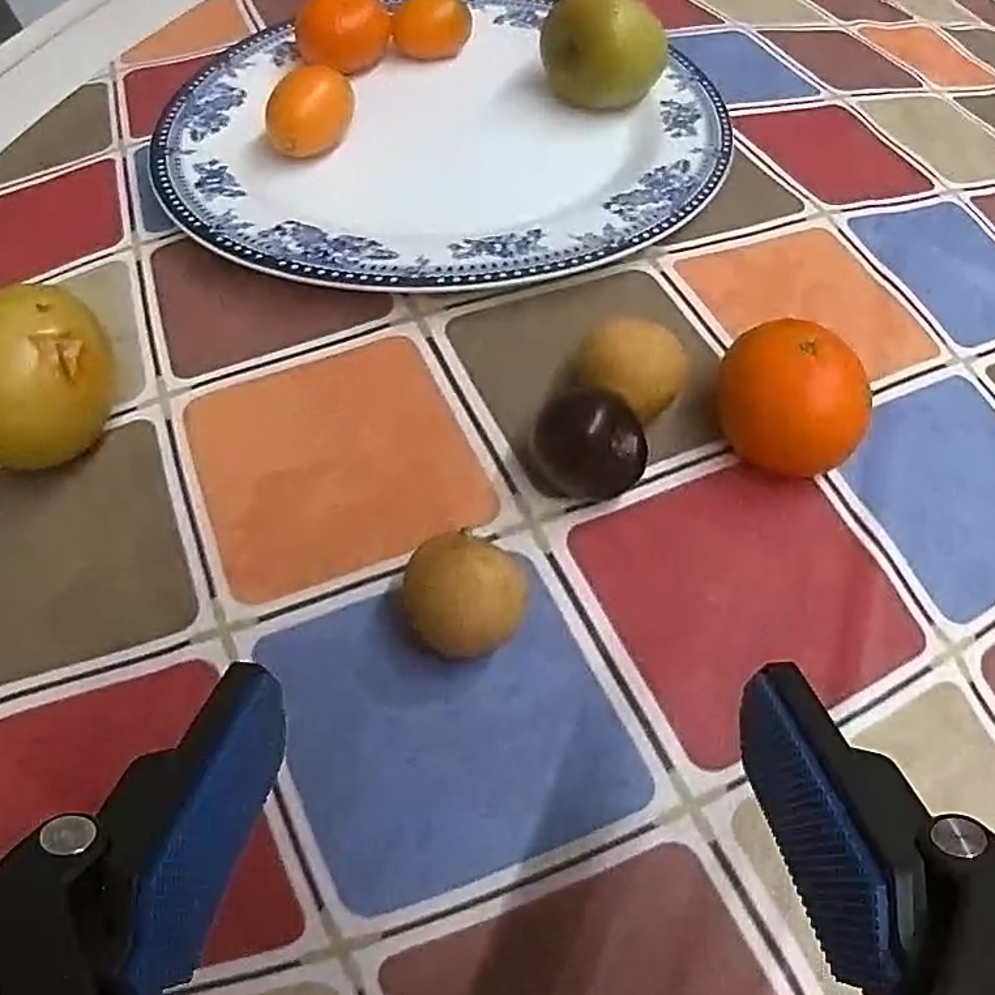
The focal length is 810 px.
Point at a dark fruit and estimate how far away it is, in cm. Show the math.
Position in the image: (590, 438)
Endpoints: (532, 443), (645, 443)
Span in the image = 645 - 532 = 113 px
Physical span ≈ 2.6 cm
Depth = focal length × physical span / span in the image = 810 × 2.6 / 113 = 18.6 cm
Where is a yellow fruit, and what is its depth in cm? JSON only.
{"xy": [25, 367], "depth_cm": 16.4}
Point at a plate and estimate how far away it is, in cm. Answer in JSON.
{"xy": [460, 179], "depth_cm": 26.5}
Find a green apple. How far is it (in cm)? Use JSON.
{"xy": [605, 43], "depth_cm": 26.5}
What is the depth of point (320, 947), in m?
0.13
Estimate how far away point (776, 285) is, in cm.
24.2
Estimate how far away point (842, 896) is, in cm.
7.4
